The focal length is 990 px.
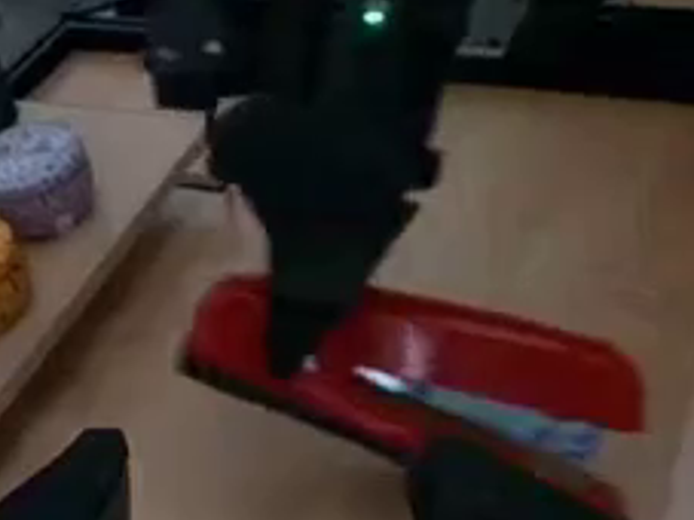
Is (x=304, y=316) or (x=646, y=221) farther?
(x=646, y=221)

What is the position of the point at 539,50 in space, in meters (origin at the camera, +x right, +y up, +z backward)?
(0.114, 0.127, -0.639)

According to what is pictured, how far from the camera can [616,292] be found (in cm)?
50.6

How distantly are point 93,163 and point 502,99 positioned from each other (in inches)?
10.11

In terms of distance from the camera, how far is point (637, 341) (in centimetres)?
48.3

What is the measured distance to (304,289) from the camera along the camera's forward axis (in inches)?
13.65

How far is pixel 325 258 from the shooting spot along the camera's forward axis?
1.116 ft

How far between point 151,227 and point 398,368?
0.261 metres

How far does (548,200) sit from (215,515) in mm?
258

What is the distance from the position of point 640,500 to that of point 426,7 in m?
0.214

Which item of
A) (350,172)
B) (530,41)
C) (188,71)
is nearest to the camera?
(350,172)

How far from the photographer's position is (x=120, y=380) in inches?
19.00

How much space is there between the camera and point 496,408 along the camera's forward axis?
0.360 m

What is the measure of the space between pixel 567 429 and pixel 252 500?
14.0 cm

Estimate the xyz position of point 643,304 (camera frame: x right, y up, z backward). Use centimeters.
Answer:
(13.7, -2.2, -49.9)

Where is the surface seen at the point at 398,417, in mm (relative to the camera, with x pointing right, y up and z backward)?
(17, -56, -355)

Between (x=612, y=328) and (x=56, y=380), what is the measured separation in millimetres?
270

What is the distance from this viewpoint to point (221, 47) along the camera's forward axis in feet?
1.211

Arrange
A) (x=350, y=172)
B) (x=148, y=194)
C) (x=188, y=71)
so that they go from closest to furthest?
(x=350, y=172)
(x=188, y=71)
(x=148, y=194)

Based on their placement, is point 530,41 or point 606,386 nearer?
point 606,386

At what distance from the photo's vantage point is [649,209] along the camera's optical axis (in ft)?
1.808

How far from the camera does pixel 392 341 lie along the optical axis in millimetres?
357
